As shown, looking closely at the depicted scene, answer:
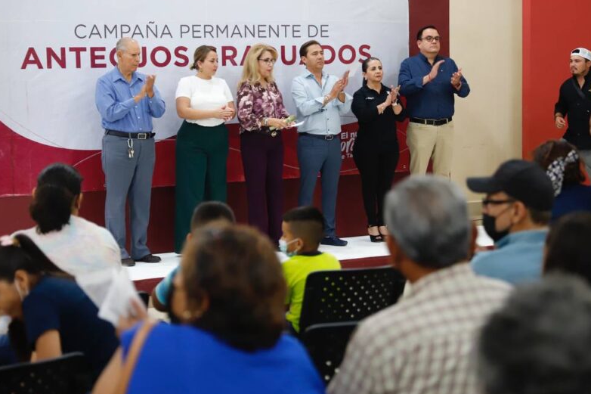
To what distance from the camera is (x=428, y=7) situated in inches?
302

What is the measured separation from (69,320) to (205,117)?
3.92 m

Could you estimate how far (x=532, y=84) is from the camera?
30.4 feet

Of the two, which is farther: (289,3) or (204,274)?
(289,3)

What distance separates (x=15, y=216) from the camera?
20.7ft

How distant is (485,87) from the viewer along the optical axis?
9.39 m

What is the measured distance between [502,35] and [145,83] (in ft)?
14.5

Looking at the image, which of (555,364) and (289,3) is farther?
(289,3)

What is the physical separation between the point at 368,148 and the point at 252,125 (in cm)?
99

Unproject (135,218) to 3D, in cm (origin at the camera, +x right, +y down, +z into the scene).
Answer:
(-110, 15, 654)

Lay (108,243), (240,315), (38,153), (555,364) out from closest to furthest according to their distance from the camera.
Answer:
(555,364), (240,315), (108,243), (38,153)

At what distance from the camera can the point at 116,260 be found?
3.39 m

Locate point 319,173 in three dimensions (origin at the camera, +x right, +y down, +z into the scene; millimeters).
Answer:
(183, -181, 7365)

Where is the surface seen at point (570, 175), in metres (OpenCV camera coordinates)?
(0.98, -0.08, 3.44)

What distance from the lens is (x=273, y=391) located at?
5.64 ft

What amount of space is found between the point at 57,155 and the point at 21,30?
87 cm

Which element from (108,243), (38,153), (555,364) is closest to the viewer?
(555,364)

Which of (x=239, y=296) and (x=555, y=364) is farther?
(x=239, y=296)

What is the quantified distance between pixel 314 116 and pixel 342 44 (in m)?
0.70

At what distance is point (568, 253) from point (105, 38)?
490 centimetres

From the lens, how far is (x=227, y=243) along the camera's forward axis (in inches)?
68.9

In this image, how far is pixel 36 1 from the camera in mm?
6313

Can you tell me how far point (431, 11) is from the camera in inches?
303
